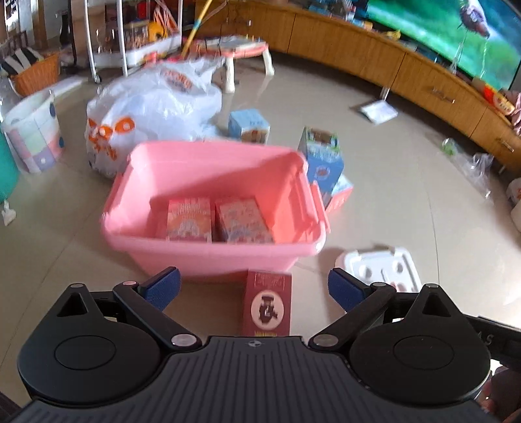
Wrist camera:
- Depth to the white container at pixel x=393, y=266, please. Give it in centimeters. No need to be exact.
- It's 43 centimeters away.
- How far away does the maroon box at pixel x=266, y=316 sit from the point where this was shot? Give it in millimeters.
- I'd say 289 millimeters.
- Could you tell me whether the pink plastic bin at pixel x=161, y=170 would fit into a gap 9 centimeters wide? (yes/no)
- no
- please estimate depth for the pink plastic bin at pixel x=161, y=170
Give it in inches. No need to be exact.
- Maybe 15 inches.
